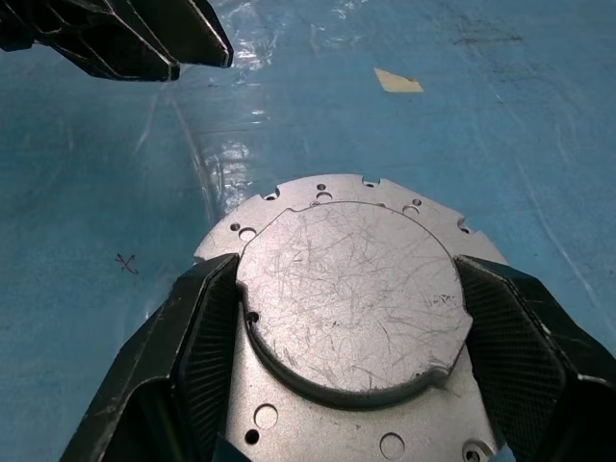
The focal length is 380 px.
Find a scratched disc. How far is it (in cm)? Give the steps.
Pixel: (356, 317)
Edges: (246, 322), (460, 285)
Size in pixels = sqrt((460 - 246)^2 + (322 - 285)^2) = 217 px
True size: about 5.1 cm
Distance from the camera = focal length * true size / size in pixels = 380 * 5.1 / 217 = 8.9 cm
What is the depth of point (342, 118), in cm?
21.4
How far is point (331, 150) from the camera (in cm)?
19.7
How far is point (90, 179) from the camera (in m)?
0.18
